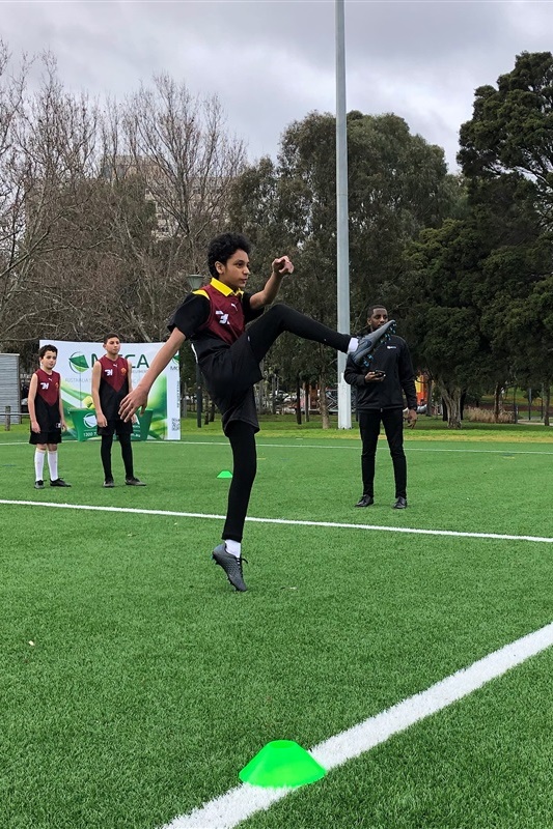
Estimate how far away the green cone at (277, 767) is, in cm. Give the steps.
Opposite edges: (238, 775), (326, 772)
Physical size ~ 25.4 cm
Apparent size = sqrt((326 - 238)**2 + (775 - 772)**2) = 88 px
Focal length ~ 760 px
Distance from the camera = focal length * physical size / apparent size = 760 * 25.4 / 88 = 219.4 cm
